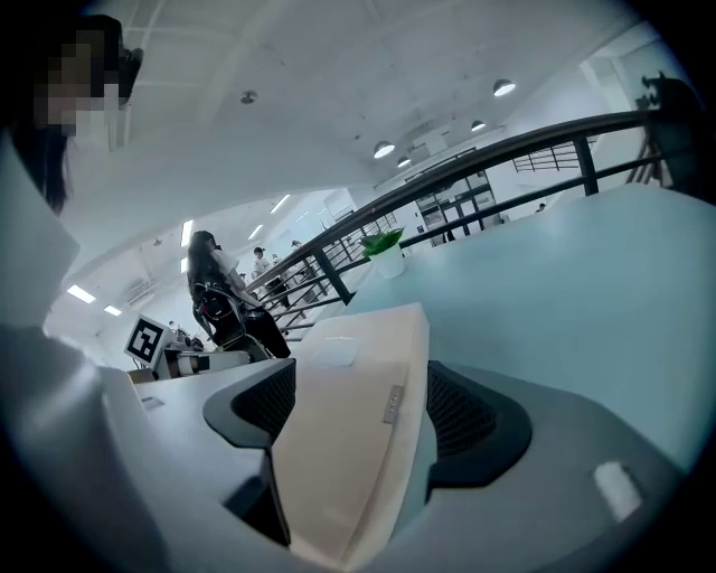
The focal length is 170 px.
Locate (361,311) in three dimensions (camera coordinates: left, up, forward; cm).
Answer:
(-0.8, -8.2, 44.9)

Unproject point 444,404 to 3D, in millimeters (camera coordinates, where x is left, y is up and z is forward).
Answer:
(-39, -56, 62)

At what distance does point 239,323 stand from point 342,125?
13.794ft

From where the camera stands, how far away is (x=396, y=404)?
131mm

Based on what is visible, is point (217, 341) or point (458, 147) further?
point (458, 147)

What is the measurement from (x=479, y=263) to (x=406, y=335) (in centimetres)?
28.4

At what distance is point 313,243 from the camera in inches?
35.79

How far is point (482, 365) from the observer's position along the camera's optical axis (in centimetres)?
16.2

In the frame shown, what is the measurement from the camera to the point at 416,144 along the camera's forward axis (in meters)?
4.356

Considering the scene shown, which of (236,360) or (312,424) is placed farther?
(236,360)

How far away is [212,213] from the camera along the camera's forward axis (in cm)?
173.1

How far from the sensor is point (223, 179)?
1.762 metres

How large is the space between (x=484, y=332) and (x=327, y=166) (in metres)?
4.598

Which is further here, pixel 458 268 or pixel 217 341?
pixel 217 341

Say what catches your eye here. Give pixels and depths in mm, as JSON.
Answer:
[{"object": "folder", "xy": [369, 379], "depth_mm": 171}]

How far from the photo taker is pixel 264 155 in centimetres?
223.3

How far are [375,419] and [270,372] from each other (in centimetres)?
11.6

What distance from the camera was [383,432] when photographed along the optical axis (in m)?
0.112
